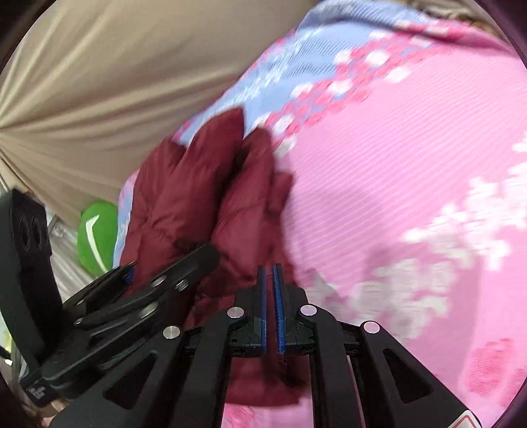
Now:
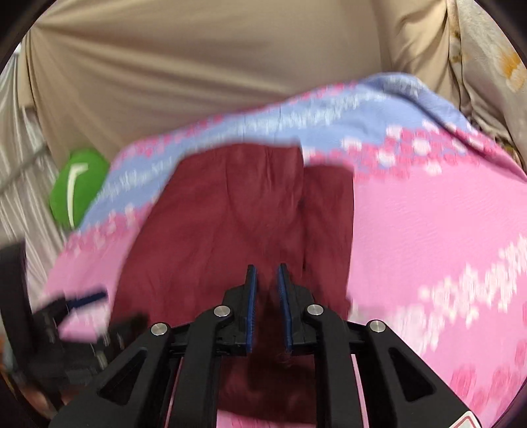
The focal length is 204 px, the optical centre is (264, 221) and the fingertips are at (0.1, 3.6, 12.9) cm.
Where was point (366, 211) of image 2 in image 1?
[328, 149]
